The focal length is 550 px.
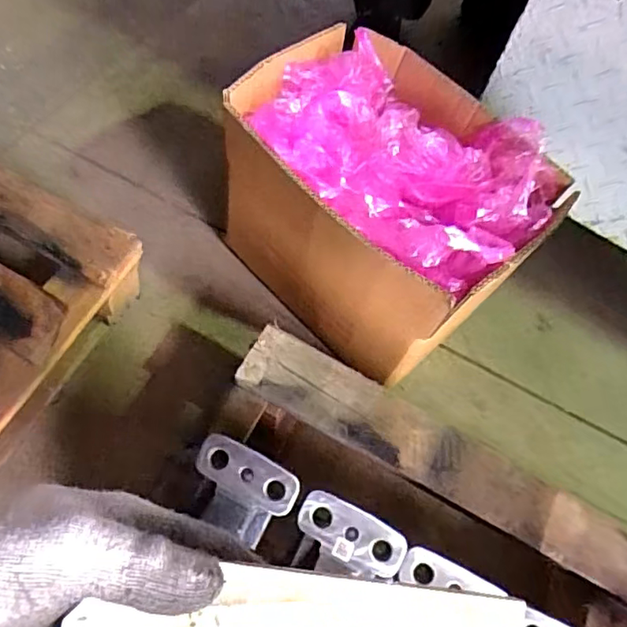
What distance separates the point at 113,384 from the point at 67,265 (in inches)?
6.65

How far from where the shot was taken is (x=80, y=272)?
0.63m

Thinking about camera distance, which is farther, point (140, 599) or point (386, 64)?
point (386, 64)

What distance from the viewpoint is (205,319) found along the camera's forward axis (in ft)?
2.53

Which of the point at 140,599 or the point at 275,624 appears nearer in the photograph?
the point at 140,599

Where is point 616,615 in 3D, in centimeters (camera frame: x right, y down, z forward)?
(29.2, 29.2, 55.8)

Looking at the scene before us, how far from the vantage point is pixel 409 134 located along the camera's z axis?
1.915ft

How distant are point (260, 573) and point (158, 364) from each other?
1.704 feet

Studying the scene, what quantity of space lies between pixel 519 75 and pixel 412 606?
66.5cm

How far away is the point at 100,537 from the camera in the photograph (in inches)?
8.58

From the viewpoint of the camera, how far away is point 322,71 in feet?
2.21

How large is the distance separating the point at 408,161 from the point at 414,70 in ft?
0.56

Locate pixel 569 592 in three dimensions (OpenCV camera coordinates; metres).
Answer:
(0.248, 0.271, 0.558)

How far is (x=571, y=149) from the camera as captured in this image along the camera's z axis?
0.73 meters

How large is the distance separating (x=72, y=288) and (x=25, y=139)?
18.65 inches

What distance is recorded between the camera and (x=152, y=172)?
0.91 meters

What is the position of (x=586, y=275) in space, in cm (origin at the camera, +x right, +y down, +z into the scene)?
(40.5, -5.7, 83.8)

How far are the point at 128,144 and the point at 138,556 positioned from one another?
877 mm

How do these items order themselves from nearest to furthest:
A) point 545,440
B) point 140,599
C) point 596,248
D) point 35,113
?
point 140,599 < point 545,440 < point 596,248 < point 35,113

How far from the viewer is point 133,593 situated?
21.7 cm

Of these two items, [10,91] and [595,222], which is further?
[10,91]

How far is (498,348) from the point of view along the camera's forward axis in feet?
2.60

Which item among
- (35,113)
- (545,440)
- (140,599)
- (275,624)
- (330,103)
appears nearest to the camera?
(140,599)
